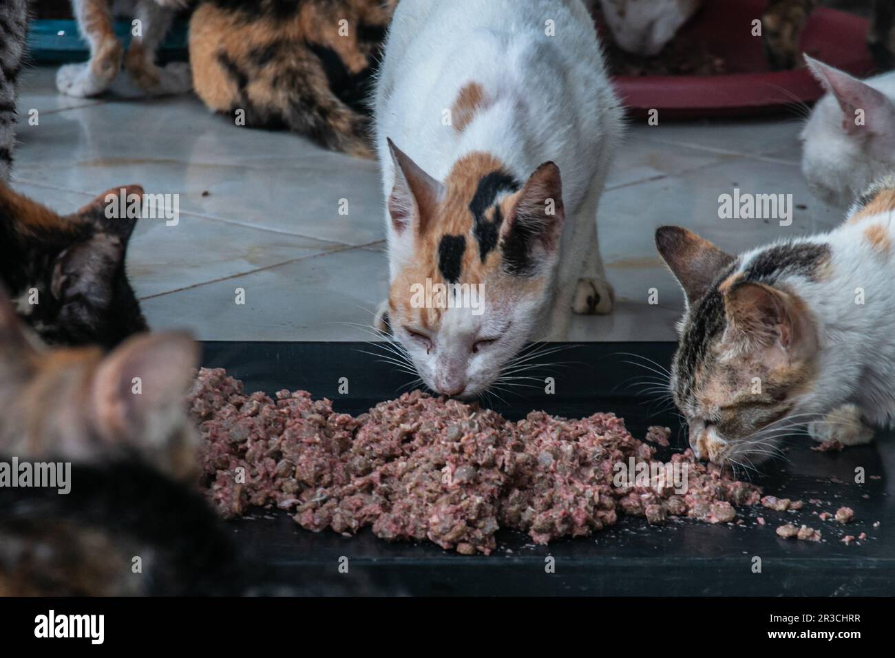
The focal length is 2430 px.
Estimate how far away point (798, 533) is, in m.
1.252
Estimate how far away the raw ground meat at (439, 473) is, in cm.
128.3
